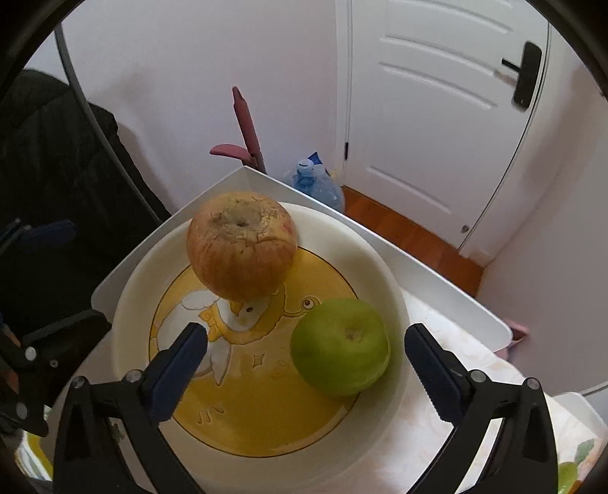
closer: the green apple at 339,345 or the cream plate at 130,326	The green apple
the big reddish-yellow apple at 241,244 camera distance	116 mm
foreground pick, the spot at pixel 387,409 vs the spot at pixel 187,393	The spot at pixel 387,409
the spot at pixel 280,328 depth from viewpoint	152 mm
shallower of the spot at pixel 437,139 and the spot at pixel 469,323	The spot at pixel 469,323
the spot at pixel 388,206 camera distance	1210 mm
